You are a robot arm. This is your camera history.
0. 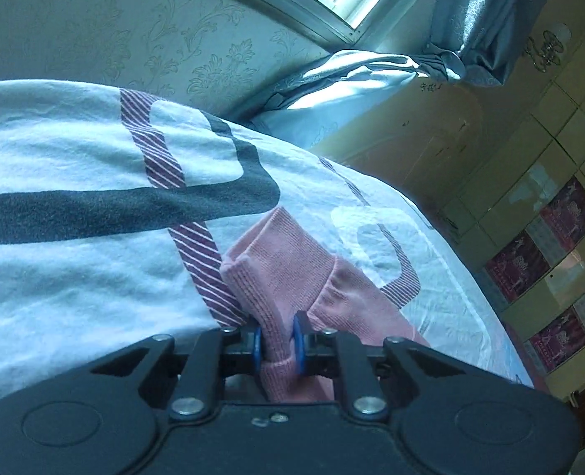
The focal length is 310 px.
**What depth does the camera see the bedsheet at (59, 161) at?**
I'd estimate 13.1 centimetres.

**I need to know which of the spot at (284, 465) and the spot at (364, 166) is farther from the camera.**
The spot at (364, 166) is further away.

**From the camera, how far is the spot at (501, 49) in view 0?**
It's 57.2 centimetres away.

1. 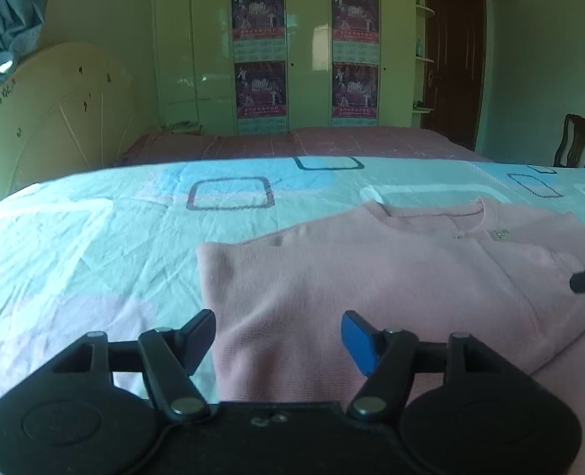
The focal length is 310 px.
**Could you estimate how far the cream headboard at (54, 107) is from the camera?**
Roughly 77.5 centimetres.

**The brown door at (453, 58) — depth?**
Estimated at 257.2 centimetres.

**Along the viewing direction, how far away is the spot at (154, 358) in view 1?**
Around 7.6 centimetres.

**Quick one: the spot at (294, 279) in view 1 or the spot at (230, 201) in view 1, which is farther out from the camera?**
The spot at (230, 201) in view 1, it's more distant.

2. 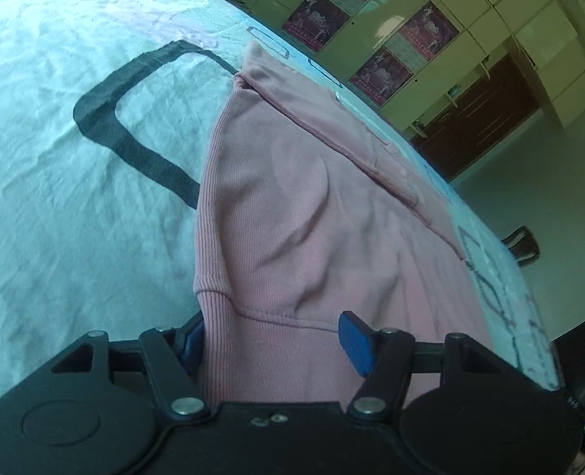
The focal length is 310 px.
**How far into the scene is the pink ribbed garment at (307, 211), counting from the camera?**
It's 25.0 centimetres away.

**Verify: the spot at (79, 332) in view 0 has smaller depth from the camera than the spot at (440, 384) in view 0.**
no

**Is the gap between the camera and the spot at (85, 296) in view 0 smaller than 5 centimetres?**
no

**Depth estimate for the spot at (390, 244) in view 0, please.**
The spot at (390, 244) in view 0 sits about 33.2 centimetres away.

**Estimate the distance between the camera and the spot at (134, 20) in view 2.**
It's about 26.2 centimetres away.

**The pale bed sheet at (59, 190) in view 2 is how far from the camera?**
It's about 12.4 centimetres away.

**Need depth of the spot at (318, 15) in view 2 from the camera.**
207.2 centimetres.

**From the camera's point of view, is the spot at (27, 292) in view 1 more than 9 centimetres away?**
yes

